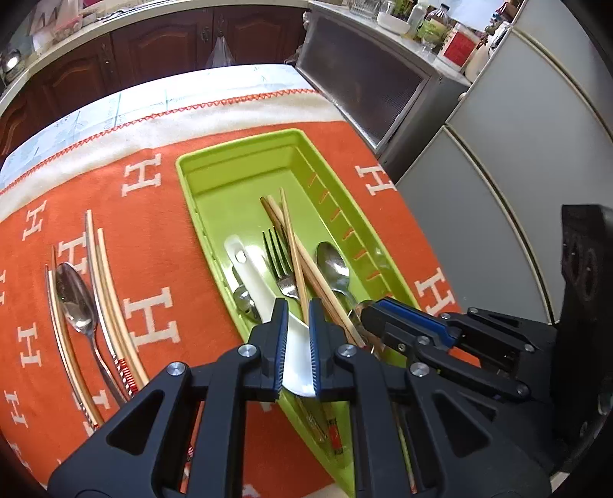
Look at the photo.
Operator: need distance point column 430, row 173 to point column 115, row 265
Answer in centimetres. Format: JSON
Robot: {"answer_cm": 64.9}
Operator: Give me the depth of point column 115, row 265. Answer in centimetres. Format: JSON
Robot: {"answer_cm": 16.0}
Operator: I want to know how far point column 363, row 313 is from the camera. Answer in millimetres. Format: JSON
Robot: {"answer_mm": 144}
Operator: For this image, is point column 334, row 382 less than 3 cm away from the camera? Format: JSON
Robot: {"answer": false}
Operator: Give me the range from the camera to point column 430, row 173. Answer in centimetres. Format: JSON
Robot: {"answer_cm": 53.0}
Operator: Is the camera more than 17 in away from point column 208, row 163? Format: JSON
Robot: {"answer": false}
